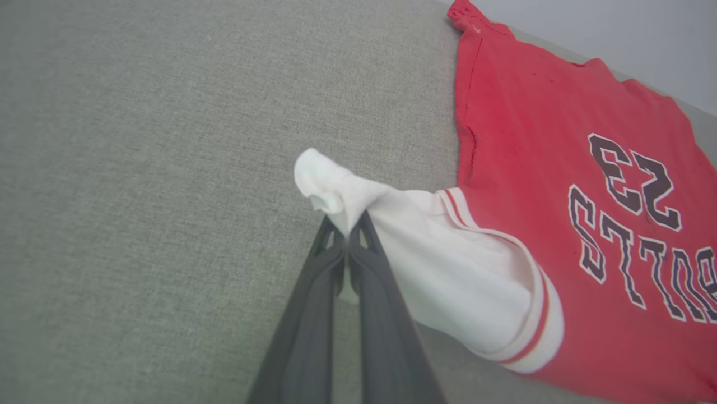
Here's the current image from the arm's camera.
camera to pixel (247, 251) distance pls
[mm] roughly 149 mm
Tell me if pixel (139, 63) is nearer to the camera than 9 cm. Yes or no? no
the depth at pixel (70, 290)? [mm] roughly 128 mm
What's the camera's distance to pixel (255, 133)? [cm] roughly 18.0 cm
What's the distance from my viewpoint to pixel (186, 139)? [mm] roughly 169 mm
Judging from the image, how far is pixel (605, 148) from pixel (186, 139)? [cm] roughly 34.6 cm
